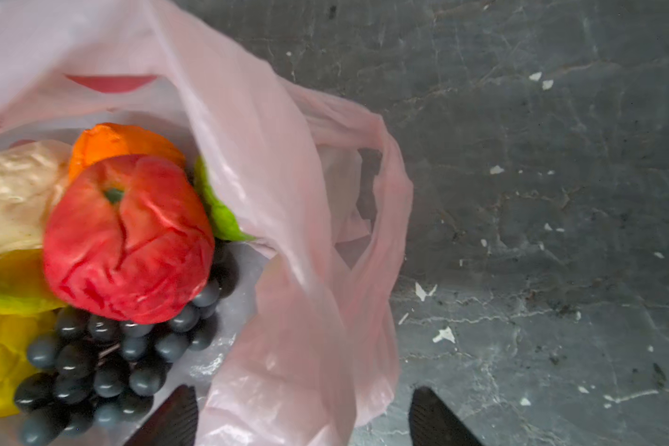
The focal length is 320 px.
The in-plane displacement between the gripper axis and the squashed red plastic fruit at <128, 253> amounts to 71 mm left and 18 mm up.
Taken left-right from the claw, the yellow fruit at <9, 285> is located 154 mm left.
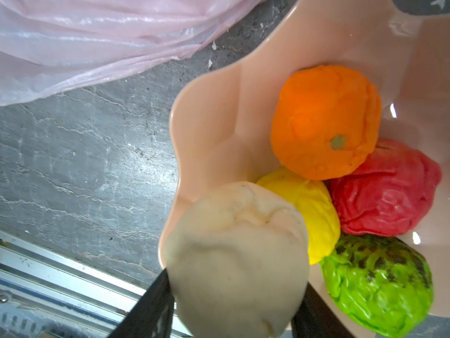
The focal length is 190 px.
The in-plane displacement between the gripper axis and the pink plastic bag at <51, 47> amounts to 98 mm left and 97 mm up.
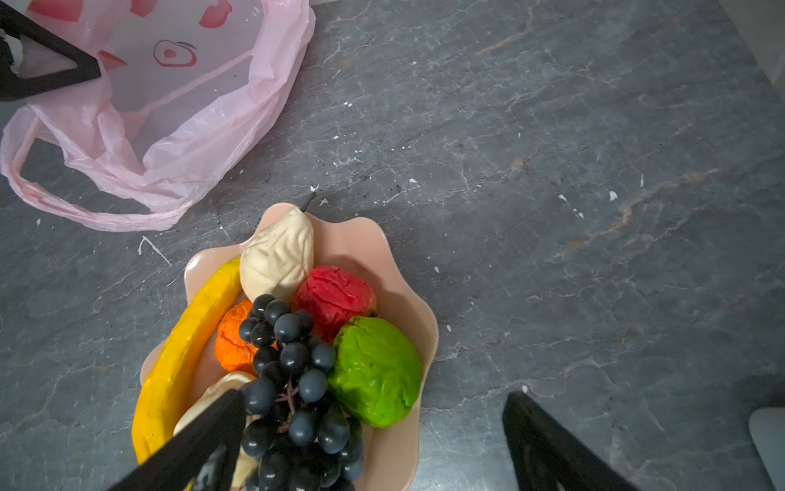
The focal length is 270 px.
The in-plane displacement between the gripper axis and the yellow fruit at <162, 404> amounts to 163 mm left and 110 mm down.
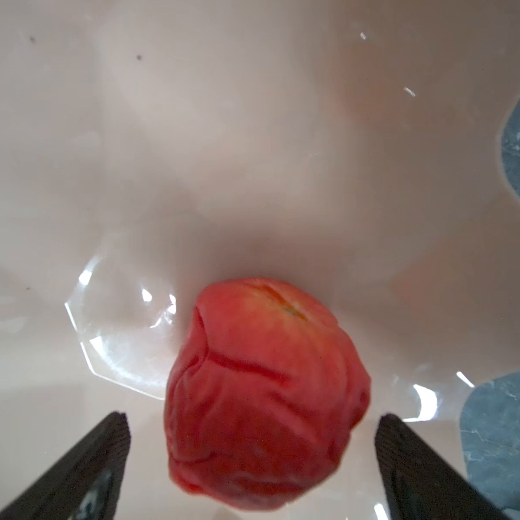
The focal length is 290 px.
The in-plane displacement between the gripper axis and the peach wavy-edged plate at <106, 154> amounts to 42 mm left and 75 mm up.
